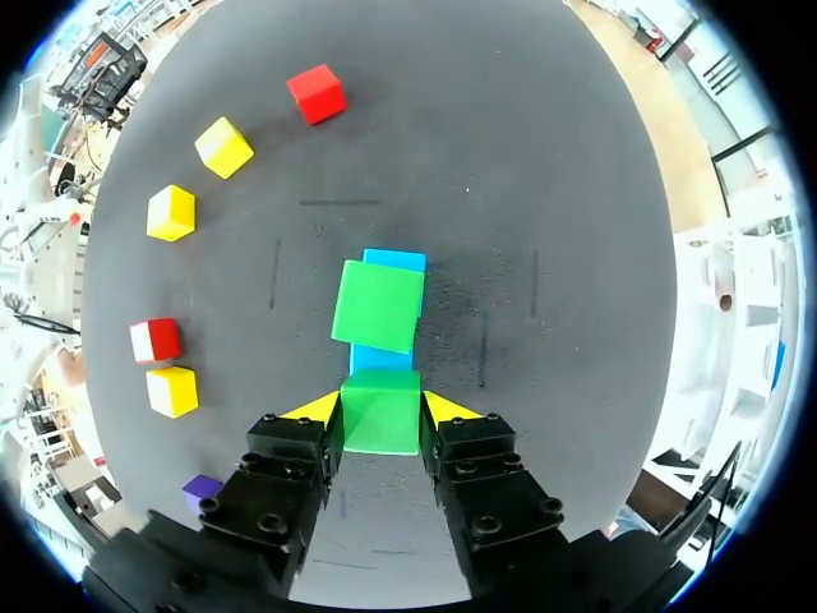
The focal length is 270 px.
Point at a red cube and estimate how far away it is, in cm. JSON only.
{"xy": [315, 90], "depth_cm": 13.2}
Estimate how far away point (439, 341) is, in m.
0.153
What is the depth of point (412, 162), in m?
0.157
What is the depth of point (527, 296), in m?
0.152
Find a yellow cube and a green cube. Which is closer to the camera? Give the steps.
Yellow cube: pixel (222, 147), depth ≈ 13.5 cm
Green cube: pixel (378, 296), depth ≈ 9.6 cm
Depths: 9.6 < 13.5
Answer: green cube
